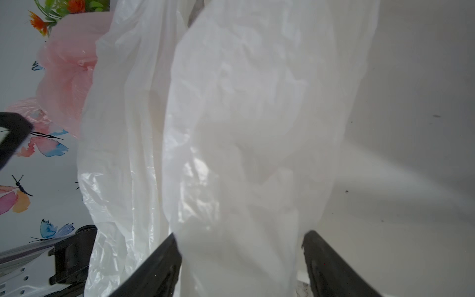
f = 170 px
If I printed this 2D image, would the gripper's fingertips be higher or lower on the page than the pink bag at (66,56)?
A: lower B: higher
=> A
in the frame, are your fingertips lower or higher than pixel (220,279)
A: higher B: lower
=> A
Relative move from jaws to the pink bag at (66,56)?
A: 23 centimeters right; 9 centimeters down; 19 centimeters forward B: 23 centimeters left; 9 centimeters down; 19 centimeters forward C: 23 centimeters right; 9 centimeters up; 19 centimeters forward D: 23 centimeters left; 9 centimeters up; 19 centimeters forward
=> D
